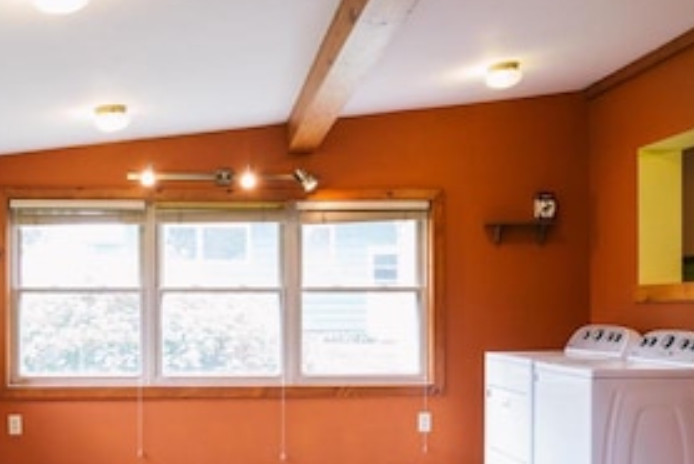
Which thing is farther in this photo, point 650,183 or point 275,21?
point 650,183

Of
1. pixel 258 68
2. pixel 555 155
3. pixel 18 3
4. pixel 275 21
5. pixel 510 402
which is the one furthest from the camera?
pixel 555 155

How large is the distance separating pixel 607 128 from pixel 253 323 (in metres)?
2.58

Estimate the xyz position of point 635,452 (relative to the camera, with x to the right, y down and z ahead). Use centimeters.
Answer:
(135, 107, 399)

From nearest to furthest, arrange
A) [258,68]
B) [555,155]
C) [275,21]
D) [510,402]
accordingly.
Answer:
1. [275,21]
2. [258,68]
3. [510,402]
4. [555,155]

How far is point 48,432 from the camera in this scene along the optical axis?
4939mm

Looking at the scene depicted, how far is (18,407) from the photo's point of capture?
493 centimetres

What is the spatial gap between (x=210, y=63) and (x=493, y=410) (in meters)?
2.73

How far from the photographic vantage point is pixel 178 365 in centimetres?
519

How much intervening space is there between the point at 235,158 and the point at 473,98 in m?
1.58

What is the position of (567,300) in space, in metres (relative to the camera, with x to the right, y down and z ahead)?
(1.44, 0.48, 5.63)

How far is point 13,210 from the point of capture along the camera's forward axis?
199 inches

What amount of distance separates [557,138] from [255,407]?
270 centimetres

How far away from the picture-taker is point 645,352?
4.47 metres

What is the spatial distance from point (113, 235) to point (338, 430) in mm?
1982

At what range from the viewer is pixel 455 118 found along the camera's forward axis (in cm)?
564

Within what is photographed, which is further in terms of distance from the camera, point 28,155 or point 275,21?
point 28,155

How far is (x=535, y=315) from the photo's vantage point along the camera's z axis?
5591 millimetres

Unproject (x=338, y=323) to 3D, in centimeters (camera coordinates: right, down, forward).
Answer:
(-8, 62, 543)

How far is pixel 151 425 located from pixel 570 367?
262 cm

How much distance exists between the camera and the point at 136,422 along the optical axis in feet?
16.6

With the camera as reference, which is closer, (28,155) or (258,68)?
(258,68)

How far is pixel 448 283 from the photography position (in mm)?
5518
